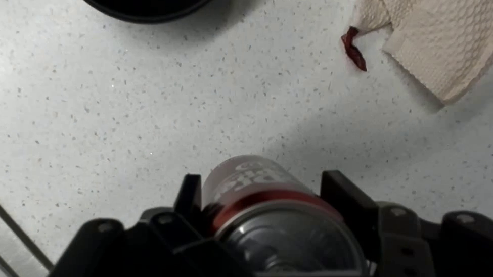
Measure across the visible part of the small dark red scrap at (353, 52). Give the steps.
Physical size ≈ 3.0 cm
Edge pixels: (348, 28), (356, 66)
Size in the image = √((356 − 348)² + (66 − 28)²) = 39 px
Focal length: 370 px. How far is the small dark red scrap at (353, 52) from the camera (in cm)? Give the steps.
Depth = focal length × physical size ÷ size in the image = 370 × 3.0 ÷ 39 = 28.5 cm
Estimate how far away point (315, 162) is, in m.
0.310
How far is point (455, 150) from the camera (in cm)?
31.5
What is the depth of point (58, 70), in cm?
28.3
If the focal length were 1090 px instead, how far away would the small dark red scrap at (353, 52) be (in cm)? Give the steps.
Depth = focal length × physical size ÷ size in the image = 1090 × 3.0 ÷ 39 = 83.8 cm
